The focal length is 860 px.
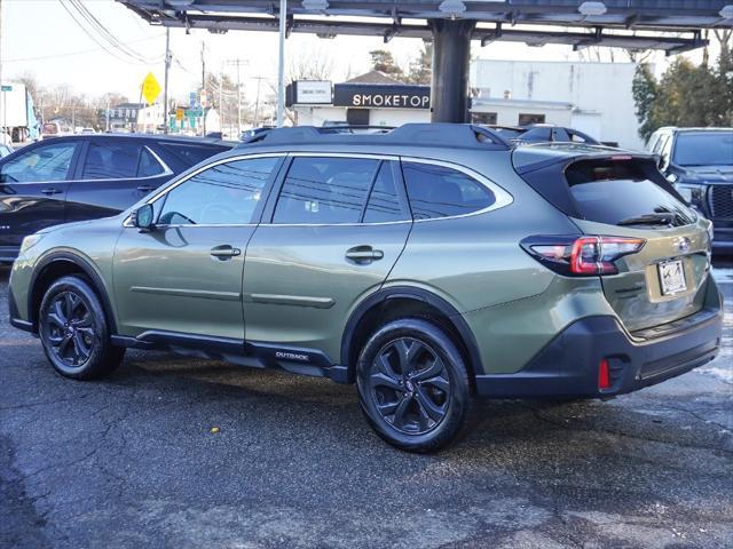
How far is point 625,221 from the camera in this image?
4465 mm

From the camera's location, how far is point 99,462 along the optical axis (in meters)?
4.62

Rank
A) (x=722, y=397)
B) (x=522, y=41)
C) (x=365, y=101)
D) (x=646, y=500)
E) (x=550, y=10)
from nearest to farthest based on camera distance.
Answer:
(x=646, y=500), (x=722, y=397), (x=550, y=10), (x=522, y=41), (x=365, y=101)

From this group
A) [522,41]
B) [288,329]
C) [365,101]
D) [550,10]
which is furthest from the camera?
[365,101]

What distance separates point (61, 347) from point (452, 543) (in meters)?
3.68

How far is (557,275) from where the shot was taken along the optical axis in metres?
4.19

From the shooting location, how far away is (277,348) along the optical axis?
5.18 meters

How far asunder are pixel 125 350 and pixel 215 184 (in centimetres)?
180

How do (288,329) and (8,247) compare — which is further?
(8,247)

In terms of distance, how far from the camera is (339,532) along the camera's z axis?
3.83 meters

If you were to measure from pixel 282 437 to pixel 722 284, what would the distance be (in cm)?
794

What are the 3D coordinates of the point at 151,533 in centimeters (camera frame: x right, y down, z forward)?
(-95, 115, 380)

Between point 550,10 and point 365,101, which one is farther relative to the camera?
point 365,101

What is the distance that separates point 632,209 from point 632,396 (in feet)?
6.25

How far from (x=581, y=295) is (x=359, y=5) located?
1435 centimetres

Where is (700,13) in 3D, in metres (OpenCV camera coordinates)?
(7.04, -5.52, 18.05)

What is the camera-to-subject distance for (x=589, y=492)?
4.29 m

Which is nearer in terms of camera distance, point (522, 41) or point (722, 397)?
point (722, 397)

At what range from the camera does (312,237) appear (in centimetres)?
503

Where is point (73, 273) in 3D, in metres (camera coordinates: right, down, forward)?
(-2.16, 0.00, 6.30)

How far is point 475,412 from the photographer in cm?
554

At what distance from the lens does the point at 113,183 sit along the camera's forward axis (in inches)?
377

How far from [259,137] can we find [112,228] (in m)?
1.27
